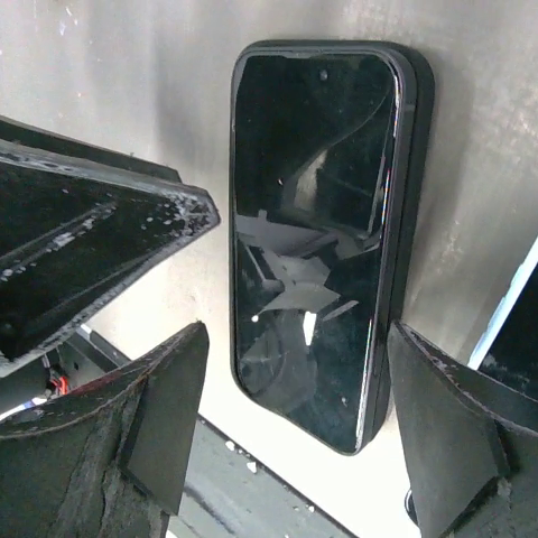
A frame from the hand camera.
- Distance from the end of the fingers to the black phone case at (410, 66), please. Roughly is fine. Say it as you would aloud.
- eighty-nine millimetres
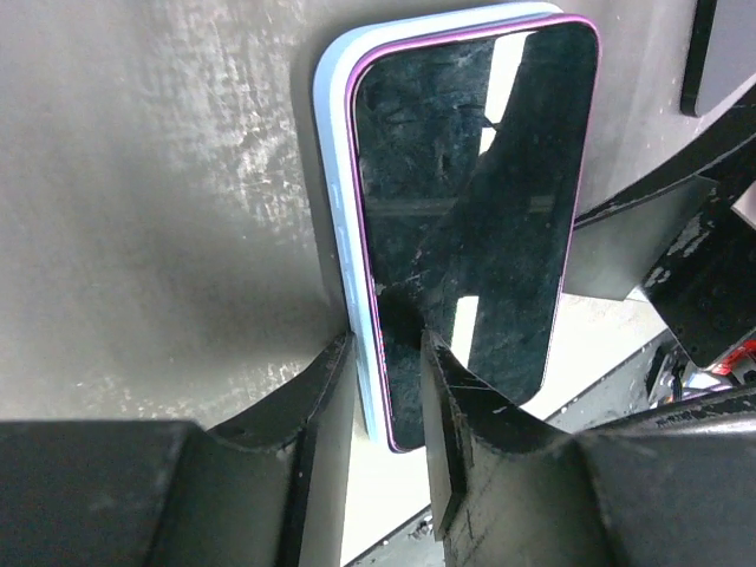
- Distance from the end of the fingers to the phone at (453, 115), please. Roughly is fine. Say it as you would aloud.
- seventy-two millimetres
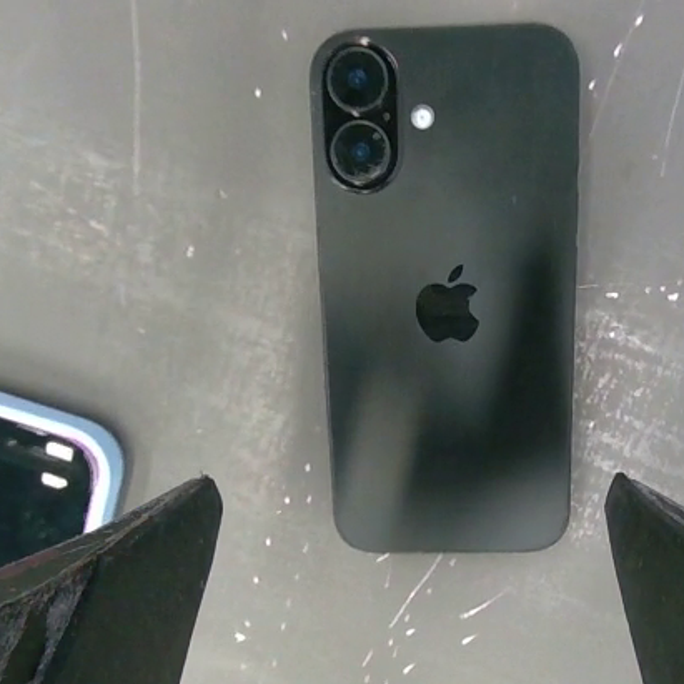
- Distance from the end of the fingers to the black phone at (450, 140), please. Roughly is fine. Say it as you would aloud.
- ninety-five millimetres
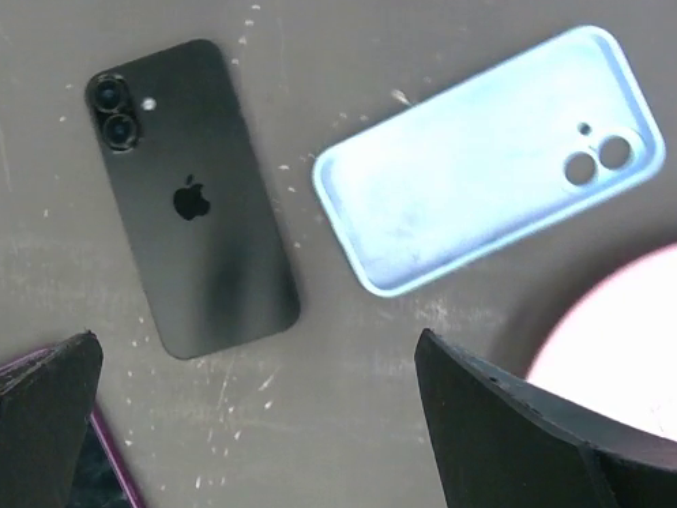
- Distance from the end of the fingers to the light blue case at (463, 173), please. Roughly is fine. Say it as you would aloud.
- one hundred fifty-nine millimetres
